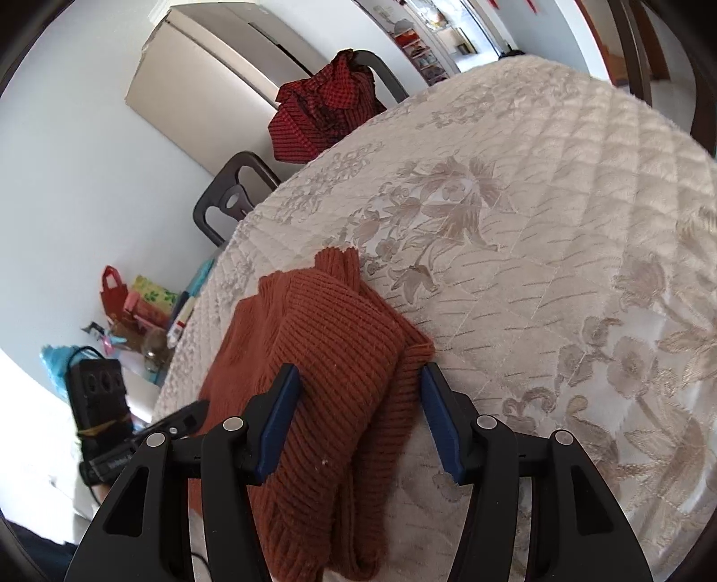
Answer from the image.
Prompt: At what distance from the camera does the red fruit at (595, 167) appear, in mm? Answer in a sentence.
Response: There isn't a red fruit in this view.

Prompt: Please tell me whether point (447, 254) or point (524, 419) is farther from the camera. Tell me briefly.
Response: Point (447, 254), I'd say.

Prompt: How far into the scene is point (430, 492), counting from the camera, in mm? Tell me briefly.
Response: Close to 94 millimeters.

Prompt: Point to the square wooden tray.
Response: I can't tell, because I don't see any square wooden tray.

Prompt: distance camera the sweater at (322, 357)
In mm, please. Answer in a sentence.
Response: The sweater at (322, 357) sits about 129 millimeters away.

